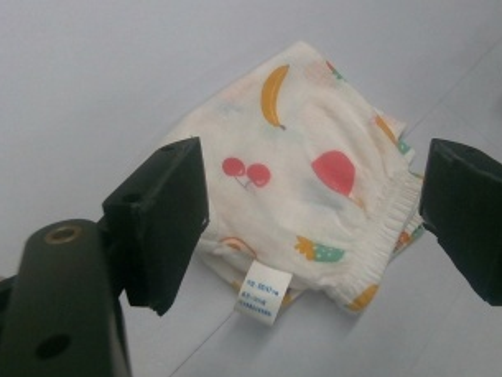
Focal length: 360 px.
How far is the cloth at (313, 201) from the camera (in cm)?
20.9
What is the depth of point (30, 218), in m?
0.189
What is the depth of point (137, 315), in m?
0.181
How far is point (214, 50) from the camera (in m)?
0.260
